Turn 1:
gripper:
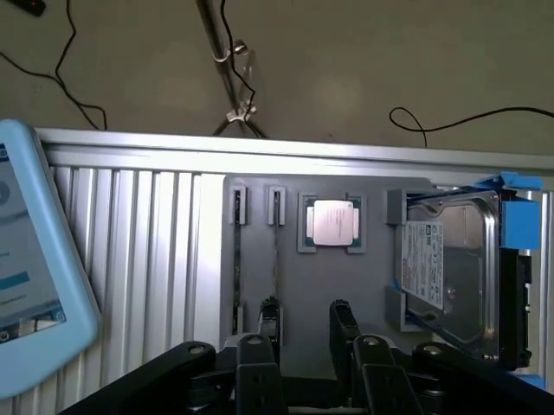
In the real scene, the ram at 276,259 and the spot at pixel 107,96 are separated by 108.3 cm, point to point.
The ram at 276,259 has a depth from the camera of 32.5 cm.
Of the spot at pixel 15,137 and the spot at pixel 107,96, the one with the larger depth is the spot at pixel 107,96.
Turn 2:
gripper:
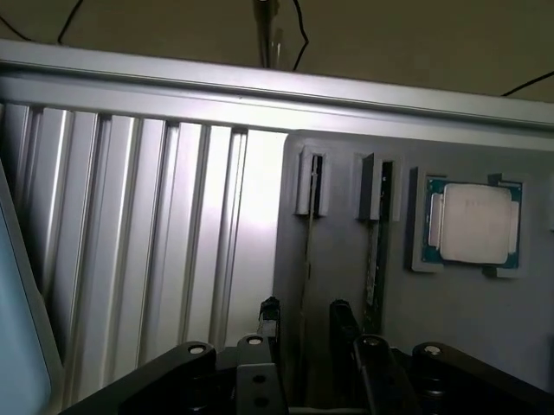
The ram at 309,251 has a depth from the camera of 18.7 cm.
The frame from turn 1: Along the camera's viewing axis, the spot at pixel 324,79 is 117.6 cm out.
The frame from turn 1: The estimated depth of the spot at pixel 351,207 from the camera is 31.9 cm.
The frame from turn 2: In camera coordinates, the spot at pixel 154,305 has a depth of 19.9 cm.
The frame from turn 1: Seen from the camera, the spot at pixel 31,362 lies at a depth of 28.9 cm.
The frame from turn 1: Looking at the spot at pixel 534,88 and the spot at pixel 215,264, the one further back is the spot at pixel 534,88.
